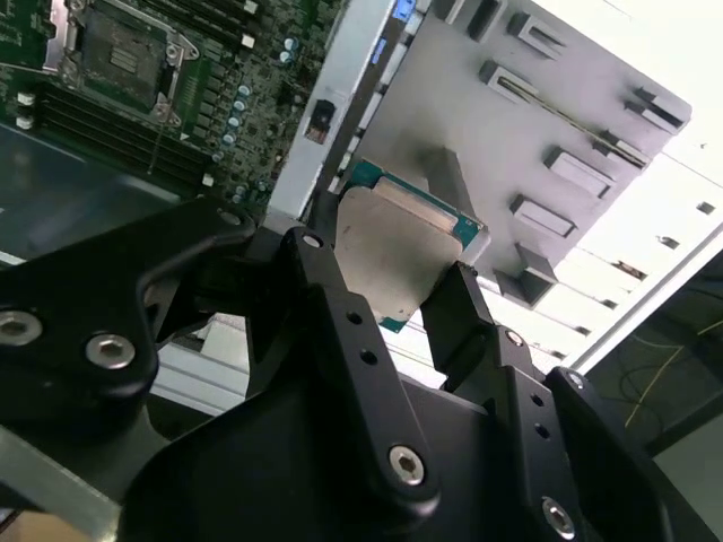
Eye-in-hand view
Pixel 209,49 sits 33 cm from the camera.
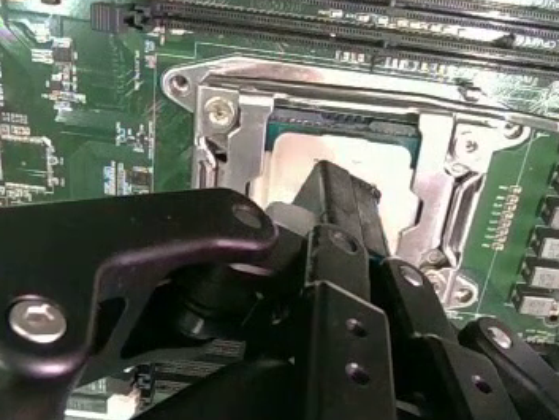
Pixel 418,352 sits 11 cm from the camera.
